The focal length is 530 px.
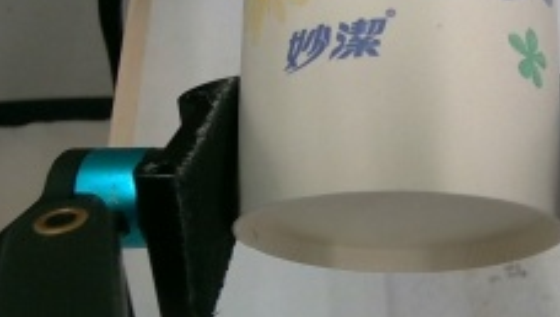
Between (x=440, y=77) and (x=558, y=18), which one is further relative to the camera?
(x=558, y=18)

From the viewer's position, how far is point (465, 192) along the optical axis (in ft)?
0.230

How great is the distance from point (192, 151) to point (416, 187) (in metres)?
0.034

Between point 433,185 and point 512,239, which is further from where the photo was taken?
point 512,239

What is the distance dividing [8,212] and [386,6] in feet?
1.303

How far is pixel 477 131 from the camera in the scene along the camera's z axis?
72mm

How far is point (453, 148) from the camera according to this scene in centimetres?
7.1

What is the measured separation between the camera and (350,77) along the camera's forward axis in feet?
0.248

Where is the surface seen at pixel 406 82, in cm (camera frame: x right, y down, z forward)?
(1.8, -1.1, 7.3)

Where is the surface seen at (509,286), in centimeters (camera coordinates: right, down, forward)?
(9.4, 5.2, 20.9)

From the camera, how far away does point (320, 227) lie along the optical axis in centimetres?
9.2

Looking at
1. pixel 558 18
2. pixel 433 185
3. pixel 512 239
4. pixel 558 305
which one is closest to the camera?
pixel 433 185

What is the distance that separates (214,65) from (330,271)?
0.128 m

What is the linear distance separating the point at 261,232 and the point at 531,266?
163 mm

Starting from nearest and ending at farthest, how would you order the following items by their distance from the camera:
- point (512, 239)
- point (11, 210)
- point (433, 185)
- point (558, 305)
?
1. point (433, 185)
2. point (512, 239)
3. point (558, 305)
4. point (11, 210)

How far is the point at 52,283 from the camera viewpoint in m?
0.065

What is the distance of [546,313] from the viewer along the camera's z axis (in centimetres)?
20.1

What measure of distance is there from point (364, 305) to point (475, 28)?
0.157m

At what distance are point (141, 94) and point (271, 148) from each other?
21.0 cm

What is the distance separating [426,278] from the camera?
21.4 cm

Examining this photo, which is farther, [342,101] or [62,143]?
[62,143]

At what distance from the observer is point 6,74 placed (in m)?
1.278

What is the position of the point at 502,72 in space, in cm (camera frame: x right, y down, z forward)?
(3.3, -1.3, 7.5)
